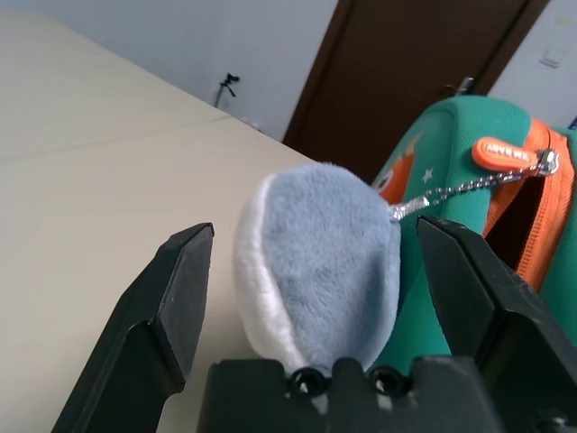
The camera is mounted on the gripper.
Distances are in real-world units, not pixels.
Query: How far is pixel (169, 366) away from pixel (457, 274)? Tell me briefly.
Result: The distance from pixel (169, 366) to pixel (457, 274) is 7.6 centimeters.
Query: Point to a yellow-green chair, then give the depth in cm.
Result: No yellow-green chair in view, so I can't say.
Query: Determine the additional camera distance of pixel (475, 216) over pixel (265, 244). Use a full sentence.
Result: Compared with pixel (265, 244), pixel (475, 216) is farther from the lens by 2.5 centimeters.
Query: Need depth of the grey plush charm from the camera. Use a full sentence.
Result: The estimated depth of the grey plush charm from the camera is 12.9 centimeters.
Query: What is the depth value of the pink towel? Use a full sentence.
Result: I can't answer that: there isn't a pink towel in the photo.
